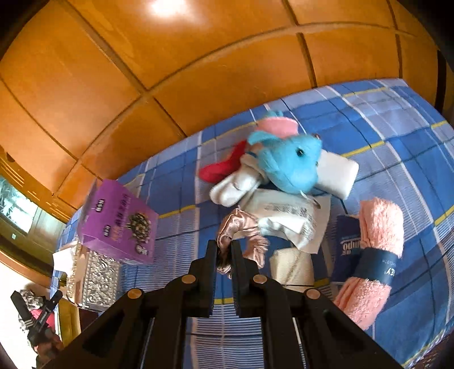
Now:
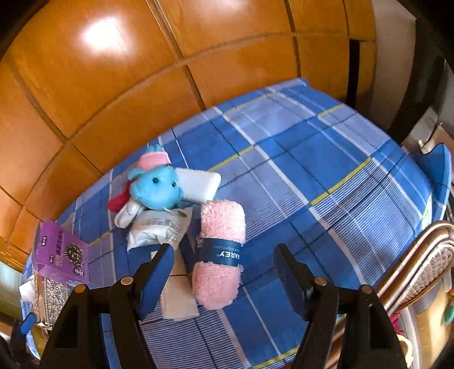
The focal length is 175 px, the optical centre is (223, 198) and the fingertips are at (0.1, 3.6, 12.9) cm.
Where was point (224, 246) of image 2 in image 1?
[392, 261]
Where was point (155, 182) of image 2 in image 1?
[299, 155]
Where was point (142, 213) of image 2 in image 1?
[257, 192]
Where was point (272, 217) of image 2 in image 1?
[407, 230]
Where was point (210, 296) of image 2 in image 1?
[360, 322]
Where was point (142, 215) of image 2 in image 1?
[258, 194]
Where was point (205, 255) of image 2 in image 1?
[372, 271]
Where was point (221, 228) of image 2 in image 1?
[392, 239]
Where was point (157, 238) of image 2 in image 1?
[283, 230]
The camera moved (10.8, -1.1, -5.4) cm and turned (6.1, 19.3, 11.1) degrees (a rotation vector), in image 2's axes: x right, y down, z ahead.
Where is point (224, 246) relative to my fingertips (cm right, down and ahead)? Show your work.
In image 1: (392, 261)
Lens distortion: too large to triangulate
Depth by eye ~ 17.3 cm
Right of the camera ~ 0.2 cm
Down from the camera ~ 4.9 cm
From the fingertips = (right, down, depth) - fingertips = (0.2, 4.9, 17.3) - (0.1, 3.6, 12.9) = (0.1, 1.3, 4.4) cm
Between the fingers? no
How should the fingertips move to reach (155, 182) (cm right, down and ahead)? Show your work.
In image 1: (299, 155)
Lens distortion: too large to triangulate
Depth by eye ~ 23.4 cm
Right of the camera ~ -9.7 cm
Down from the camera ~ -2.2 cm
From the fingertips = (right, down, depth) - fingertips = (-9.7, -2.2, 23.4) - (0.1, 3.6, 12.9) = (-9.8, -5.8, 10.5) cm
Between the fingers? no
